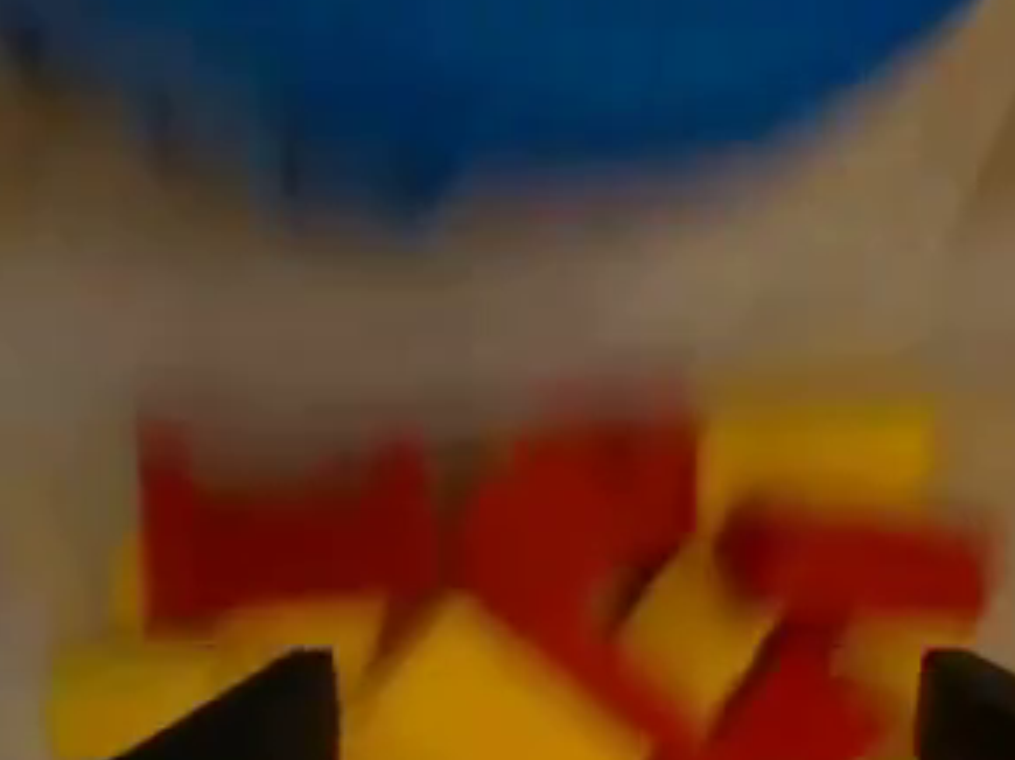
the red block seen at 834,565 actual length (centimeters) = 6.8
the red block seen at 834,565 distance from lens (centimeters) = 26.7
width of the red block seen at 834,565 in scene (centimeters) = 2.3
